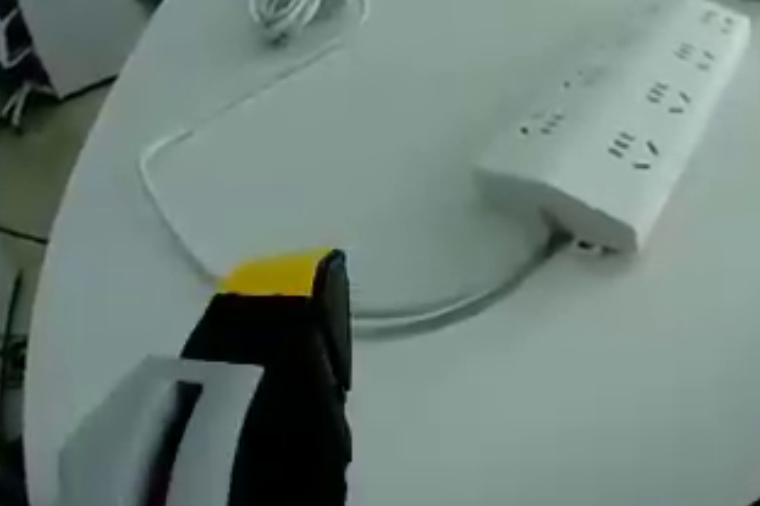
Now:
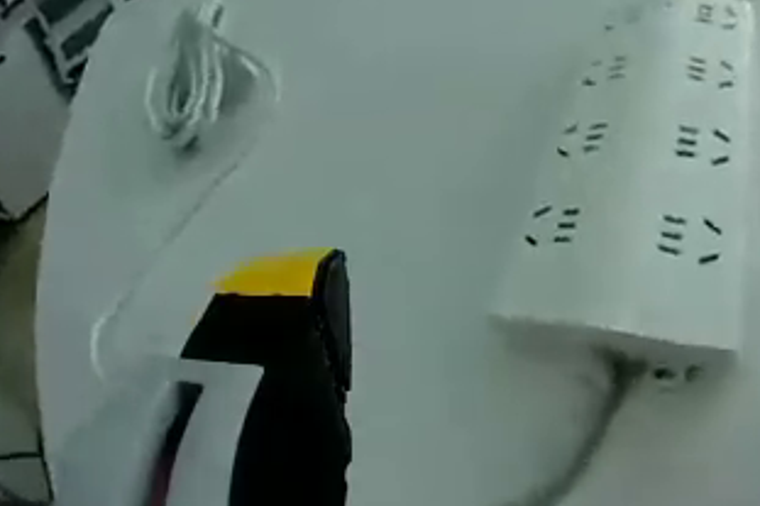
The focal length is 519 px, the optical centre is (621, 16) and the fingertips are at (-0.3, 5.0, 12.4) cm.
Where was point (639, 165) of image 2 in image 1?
[615, 99]
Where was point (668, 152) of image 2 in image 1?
[640, 96]
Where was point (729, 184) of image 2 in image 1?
[676, 126]
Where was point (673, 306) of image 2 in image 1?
[605, 186]
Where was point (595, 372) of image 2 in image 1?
[536, 227]
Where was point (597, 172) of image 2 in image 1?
[584, 98]
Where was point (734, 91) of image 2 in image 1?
[708, 73]
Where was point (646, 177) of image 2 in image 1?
[617, 107]
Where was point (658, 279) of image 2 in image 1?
[601, 168]
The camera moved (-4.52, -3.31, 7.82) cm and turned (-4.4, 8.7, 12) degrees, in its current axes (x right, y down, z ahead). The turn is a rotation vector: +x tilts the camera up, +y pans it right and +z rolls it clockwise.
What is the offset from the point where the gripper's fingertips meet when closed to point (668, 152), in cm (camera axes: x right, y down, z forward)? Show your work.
Same point in image 1: (640, 96)
Lens distortion: small
Corrected for the turn = (640, 96) rotated by (4.4, -8.7, -12) degrees = (574, 59)
Shift in x = 574 - 668 = -94 px
Pixels from centre = 574 - 621 = -47 px
Depth = (focal length · move right - pixels from centre · move ahead) / shift = (519 · (-4.52) - (-47) · 7.82) / (-94) = (-2345.88 - (-367.54)) / (-94) = -1978.34 / (-94) = 21.0 cm
Right of the camera ≈ 2.0 cm
Down from the camera ≈ 5.7 cm
Offset = (right, down, depth) - fingertips = (2.0, 5.7, 21.0) - (-0.3, 5.0, 12.4) = (2.3, 0.7, 8.6) cm
Between the fingers? no
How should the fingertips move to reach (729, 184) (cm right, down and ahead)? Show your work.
Same point in image 1: (676, 126)
Lens distortion: small
Corrected for the turn = (676, 126) rotated by (4.4, -8.7, -12) degrees = (614, 79)
Shift in x = 614 - 729 = -115 px
Pixels from centre = 614 - 621 = -7 px
Depth = (focal length · move right - pixels from centre · move ahead) / shift = (519 · (-4.52) - (-7) · 7.82) / (-115) = (-2345.88 - (-54.74)) / (-115) = -2291.14 / (-115) = 19.9 cm
Right of the camera ≈ 4.4 cm
Down from the camera ≈ 6.8 cm
Offset = (right, down, depth) - fingertips = (4.4, 6.8, 19.9) - (-0.3, 5.0, 12.4) = (4.7, 1.8, 7.5) cm
Between the fingers? no
